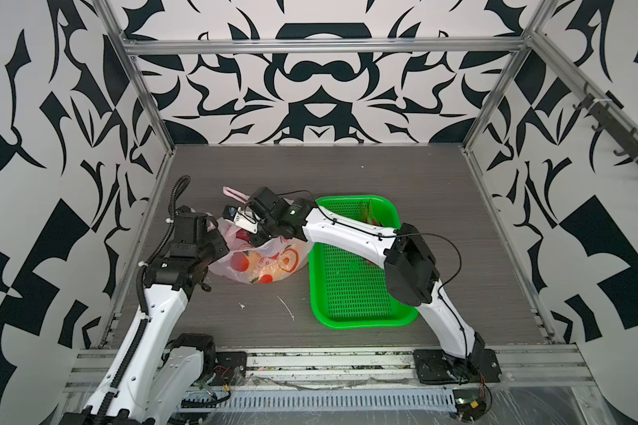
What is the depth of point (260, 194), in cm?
68.5
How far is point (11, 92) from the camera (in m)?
0.605
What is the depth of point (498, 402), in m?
0.711
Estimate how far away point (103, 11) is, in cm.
86.1
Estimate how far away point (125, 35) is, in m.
0.940
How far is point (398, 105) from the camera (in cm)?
116.6
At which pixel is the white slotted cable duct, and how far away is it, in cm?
(234, 399), 71.7 cm
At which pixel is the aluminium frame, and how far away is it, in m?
(547, 363), 0.779 m
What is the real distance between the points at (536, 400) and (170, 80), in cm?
132.8
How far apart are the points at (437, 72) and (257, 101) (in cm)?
62.5
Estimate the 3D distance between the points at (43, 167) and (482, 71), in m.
1.253
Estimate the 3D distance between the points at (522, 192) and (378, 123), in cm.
52.6
